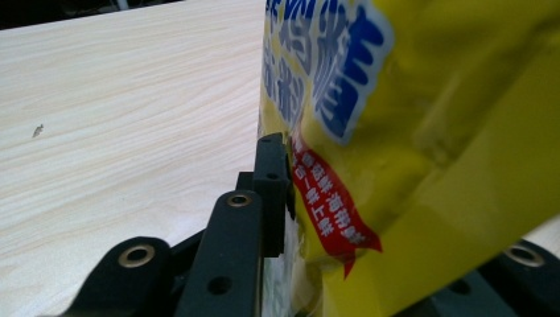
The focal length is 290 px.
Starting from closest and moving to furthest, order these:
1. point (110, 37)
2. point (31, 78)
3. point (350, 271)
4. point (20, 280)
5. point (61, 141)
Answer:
point (350, 271), point (20, 280), point (61, 141), point (31, 78), point (110, 37)

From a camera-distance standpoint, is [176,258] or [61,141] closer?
[176,258]

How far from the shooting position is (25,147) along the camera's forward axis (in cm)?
23.1

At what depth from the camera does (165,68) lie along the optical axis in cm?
31.8

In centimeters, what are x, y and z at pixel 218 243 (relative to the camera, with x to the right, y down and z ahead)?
(-1.3, 1.9, 6.4)

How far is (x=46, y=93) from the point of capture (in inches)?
10.97

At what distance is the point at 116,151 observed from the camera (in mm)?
234

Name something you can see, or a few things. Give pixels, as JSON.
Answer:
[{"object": "pouch", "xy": [428, 132]}]

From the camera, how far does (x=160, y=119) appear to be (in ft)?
0.861

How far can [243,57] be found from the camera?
342mm

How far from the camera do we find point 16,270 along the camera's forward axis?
170 mm

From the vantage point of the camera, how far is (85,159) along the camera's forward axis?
22.7cm

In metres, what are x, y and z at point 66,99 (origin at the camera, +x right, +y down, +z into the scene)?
(-0.204, -0.056, 0.274)

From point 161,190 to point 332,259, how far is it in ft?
0.575

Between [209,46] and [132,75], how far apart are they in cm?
10.0

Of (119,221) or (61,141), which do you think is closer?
(119,221)

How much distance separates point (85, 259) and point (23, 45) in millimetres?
308

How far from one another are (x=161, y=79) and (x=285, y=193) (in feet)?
0.877
